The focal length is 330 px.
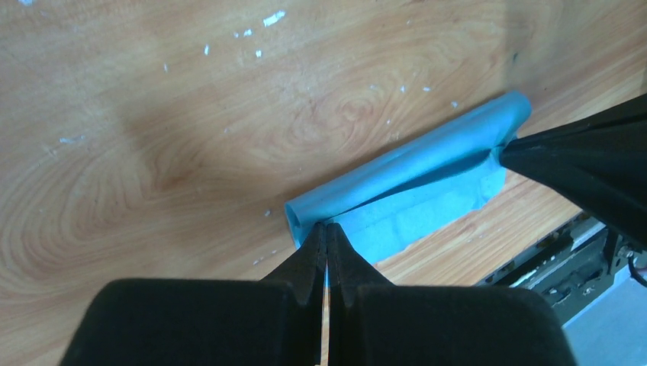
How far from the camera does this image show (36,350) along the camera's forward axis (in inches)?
5.01

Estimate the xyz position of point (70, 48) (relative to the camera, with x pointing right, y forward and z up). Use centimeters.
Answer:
(-7.7, 9.7, 4.1)

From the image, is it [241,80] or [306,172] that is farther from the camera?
[306,172]

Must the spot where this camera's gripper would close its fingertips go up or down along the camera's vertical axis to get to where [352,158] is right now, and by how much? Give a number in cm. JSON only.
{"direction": "up", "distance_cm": 3.1}

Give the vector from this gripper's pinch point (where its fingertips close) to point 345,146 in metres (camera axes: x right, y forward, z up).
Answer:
(0.008, 0.002, 0.037)

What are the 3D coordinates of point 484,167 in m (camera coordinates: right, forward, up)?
(0.086, 0.181, 0.010)

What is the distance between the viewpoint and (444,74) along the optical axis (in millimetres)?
159

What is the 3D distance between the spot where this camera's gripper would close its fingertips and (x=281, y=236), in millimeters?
23

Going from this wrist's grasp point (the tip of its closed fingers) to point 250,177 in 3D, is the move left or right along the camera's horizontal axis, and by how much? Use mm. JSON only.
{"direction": "left", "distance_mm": 32}

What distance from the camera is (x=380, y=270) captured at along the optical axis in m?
0.20

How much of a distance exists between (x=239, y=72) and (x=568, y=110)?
21.0 cm

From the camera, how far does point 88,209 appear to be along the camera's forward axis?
11.6 cm

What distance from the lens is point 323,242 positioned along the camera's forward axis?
11.6cm

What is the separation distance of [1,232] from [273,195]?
0.304 feet

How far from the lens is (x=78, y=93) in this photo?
0.10 metres

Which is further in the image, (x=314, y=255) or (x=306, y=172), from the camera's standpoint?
(x=306, y=172)

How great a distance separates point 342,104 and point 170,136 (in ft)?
0.23

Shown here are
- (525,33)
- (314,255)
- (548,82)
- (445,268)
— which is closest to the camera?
(314,255)

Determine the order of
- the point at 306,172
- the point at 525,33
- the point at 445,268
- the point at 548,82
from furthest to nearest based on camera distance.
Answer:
the point at 445,268 → the point at 548,82 → the point at 525,33 → the point at 306,172

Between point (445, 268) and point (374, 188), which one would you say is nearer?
point (374, 188)

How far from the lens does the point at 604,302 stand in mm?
374

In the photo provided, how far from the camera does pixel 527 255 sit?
0.28 metres

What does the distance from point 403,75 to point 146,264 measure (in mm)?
137

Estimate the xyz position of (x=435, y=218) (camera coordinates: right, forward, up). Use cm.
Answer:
(6.2, 19.2, -1.9)

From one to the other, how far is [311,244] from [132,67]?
0.08m

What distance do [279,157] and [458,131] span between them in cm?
9.2

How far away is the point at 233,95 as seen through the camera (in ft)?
0.40
